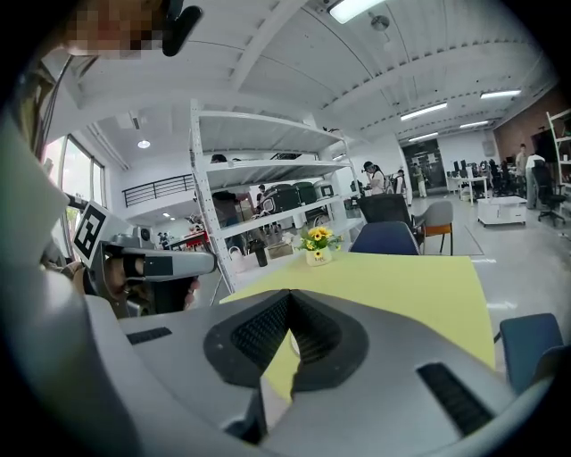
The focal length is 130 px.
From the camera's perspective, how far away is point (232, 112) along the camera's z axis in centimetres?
81.6

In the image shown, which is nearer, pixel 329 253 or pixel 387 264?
pixel 387 264

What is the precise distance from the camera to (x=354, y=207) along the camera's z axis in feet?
18.14

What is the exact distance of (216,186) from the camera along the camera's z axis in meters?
1.23

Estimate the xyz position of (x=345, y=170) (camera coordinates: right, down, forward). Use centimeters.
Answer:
(241.8, -232.8, 531.7)

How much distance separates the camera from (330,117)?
266.7cm

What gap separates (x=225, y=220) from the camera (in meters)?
1.54

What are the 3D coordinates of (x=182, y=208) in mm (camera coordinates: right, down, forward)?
(-4962, -777, 5285)

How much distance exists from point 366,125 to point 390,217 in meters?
4.08

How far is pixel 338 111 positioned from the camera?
2.27m

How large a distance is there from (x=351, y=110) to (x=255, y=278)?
3881 mm

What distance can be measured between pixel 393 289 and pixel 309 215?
4.53m

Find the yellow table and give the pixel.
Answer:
[419, 286]

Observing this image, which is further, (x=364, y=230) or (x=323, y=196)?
(x=323, y=196)

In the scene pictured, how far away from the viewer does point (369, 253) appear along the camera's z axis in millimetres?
768

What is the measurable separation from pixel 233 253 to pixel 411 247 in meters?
1.22

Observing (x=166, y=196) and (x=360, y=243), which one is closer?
(x=360, y=243)

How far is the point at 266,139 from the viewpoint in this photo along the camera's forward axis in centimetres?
139.0
